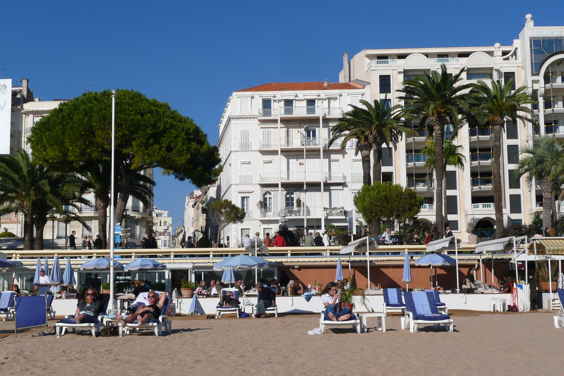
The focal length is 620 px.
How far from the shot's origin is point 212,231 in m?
64.1

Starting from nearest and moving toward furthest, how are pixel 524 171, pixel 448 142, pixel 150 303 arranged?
pixel 150 303, pixel 524 171, pixel 448 142

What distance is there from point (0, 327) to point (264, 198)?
3574 centimetres

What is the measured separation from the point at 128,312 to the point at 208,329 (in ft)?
7.29

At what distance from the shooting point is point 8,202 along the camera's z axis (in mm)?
41906

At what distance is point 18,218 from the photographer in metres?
61.6

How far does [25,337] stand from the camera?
43.1 feet

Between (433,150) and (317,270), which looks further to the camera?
(433,150)

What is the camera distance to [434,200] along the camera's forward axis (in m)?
51.6

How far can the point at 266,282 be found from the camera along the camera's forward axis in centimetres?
2686

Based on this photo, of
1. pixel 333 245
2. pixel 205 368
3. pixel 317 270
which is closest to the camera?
pixel 205 368

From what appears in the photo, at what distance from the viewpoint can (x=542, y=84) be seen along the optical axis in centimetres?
5084

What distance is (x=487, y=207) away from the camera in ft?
165

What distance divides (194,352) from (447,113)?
86.9ft

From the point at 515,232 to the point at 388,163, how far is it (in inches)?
698

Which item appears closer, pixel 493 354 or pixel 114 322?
pixel 493 354

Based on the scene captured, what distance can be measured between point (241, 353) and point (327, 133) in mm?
42188

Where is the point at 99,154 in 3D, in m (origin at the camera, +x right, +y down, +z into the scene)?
(-10.17, -1.85, 34.50)

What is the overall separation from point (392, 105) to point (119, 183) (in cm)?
2494

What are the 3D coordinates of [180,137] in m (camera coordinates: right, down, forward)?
(-5.99, -2.96, 36.41)

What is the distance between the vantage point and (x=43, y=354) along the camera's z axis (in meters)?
10.2

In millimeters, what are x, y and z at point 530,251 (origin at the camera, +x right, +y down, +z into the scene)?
(8824, 2247, 21953)
